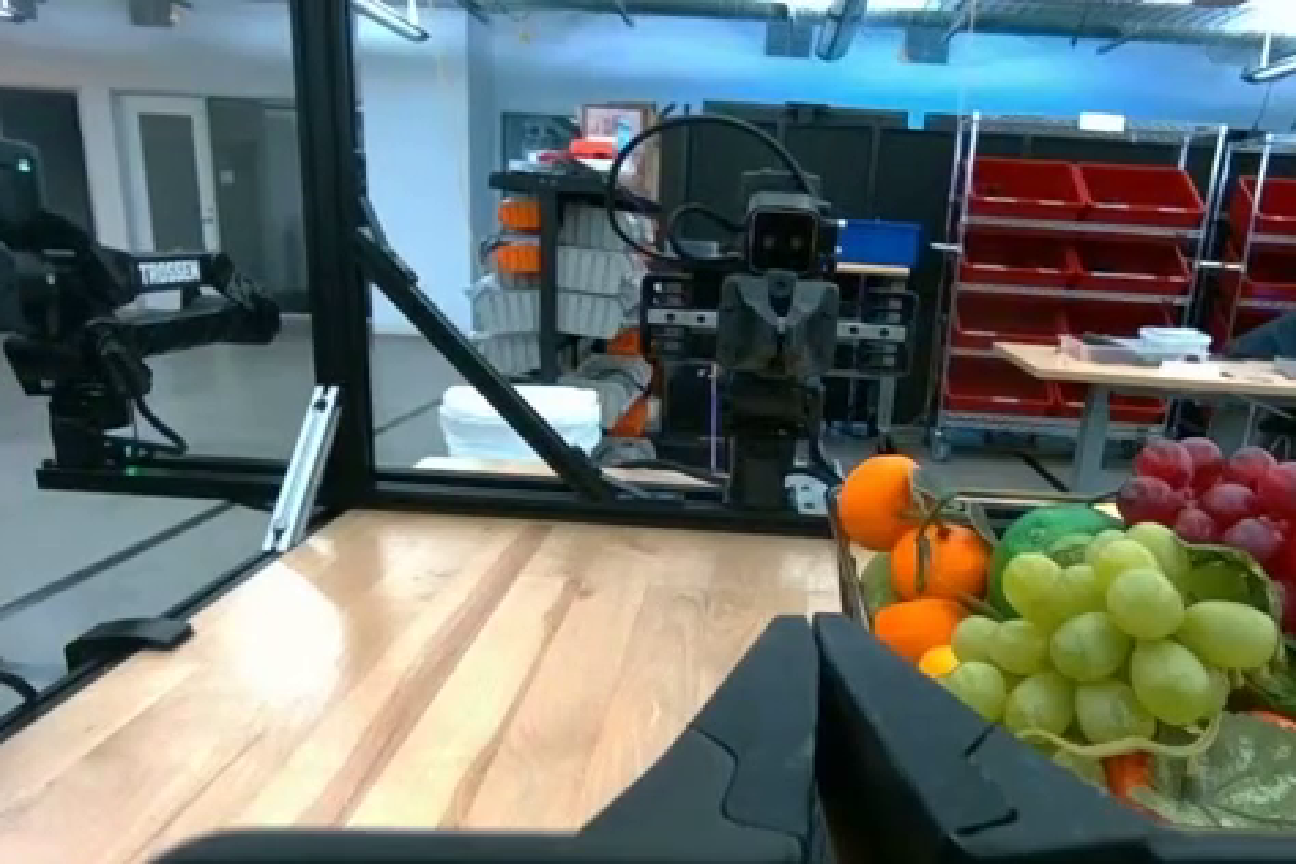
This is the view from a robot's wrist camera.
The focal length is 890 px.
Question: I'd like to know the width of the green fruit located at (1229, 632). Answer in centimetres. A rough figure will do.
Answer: ~2cm.

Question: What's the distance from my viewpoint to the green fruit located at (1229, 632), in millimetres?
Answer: ~223mm.

